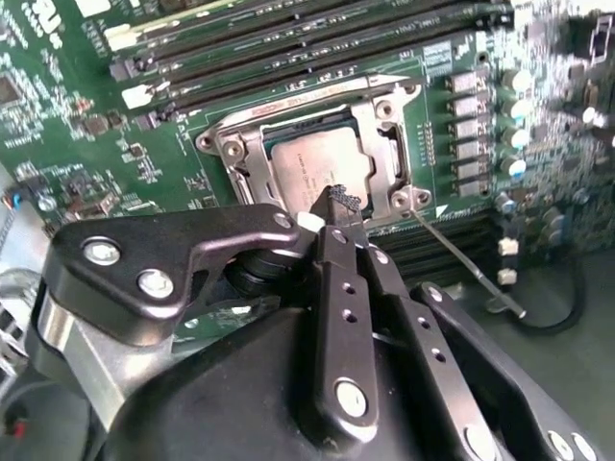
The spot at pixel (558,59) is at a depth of 6 in.
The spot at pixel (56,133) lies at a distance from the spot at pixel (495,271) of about 9 in.
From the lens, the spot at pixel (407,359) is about 3 in away.
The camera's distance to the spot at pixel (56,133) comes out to 7 in.
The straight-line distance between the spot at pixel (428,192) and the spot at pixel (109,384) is 7 in.
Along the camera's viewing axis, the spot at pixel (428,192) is 8 in out.
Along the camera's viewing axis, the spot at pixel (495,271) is 8 in out.
